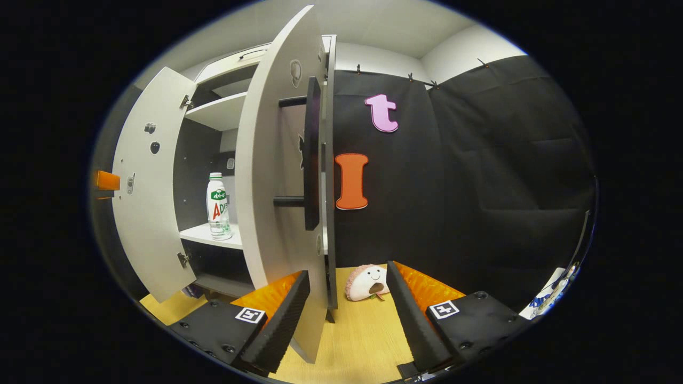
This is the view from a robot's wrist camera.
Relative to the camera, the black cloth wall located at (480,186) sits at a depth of 0.692 meters.
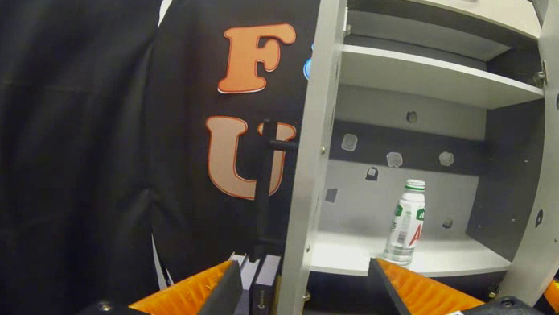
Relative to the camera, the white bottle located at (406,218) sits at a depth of 0.402 meters.
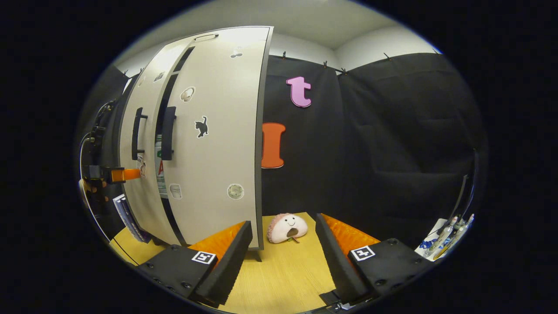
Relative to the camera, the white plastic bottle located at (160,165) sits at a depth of 0.290 meters.
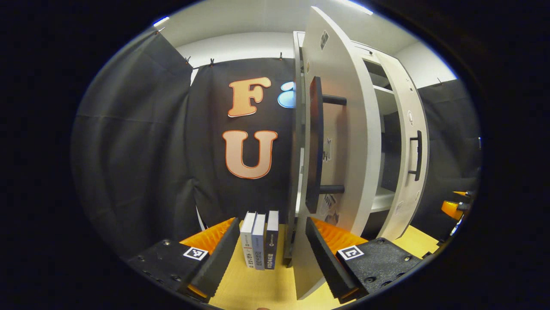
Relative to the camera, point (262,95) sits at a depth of 0.781 meters.
